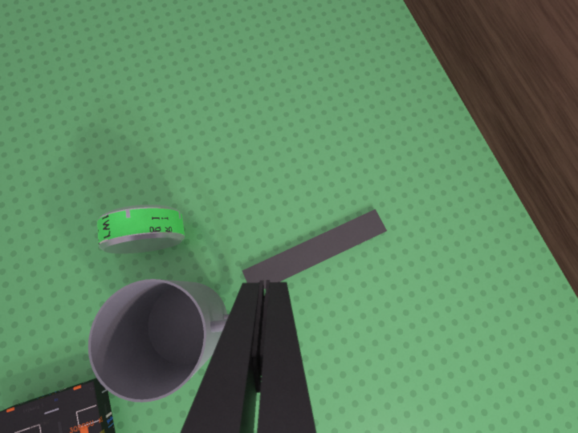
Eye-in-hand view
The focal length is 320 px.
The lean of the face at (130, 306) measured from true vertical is 1°.
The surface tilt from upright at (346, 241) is 90°.
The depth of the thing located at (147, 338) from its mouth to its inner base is 11.0 cm.
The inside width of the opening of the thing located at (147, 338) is 9.1 cm.
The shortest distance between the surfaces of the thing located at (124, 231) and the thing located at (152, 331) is 4.3 cm.
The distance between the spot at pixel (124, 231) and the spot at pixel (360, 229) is 26.1 cm.
